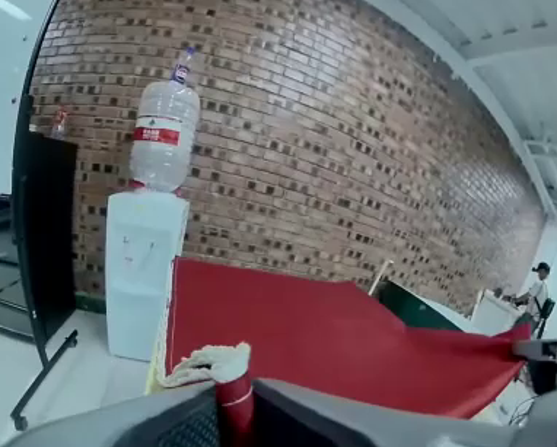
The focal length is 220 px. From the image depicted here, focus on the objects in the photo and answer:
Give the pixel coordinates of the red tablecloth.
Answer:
[341,341]

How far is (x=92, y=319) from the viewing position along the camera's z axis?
3.210 ft

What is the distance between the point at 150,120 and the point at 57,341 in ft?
4.005

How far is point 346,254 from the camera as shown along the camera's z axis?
151.9cm

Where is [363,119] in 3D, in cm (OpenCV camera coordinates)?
(53.6, -65.7, 136.0)

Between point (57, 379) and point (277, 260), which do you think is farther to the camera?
point (277, 260)

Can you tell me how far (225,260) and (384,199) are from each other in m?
1.143

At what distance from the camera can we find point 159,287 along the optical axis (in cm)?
81.2

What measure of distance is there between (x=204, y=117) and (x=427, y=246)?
1.903 m

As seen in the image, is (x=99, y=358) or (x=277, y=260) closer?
(x=99, y=358)

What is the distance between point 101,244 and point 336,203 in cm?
144.0

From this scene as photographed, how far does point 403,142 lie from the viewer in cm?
147.8

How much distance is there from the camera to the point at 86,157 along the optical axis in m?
0.925

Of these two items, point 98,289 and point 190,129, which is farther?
point 98,289

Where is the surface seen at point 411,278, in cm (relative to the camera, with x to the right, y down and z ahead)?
(117.2, 42.4, 178.4)

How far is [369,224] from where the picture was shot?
4.989ft

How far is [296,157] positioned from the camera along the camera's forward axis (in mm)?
1281

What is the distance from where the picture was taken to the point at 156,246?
778mm
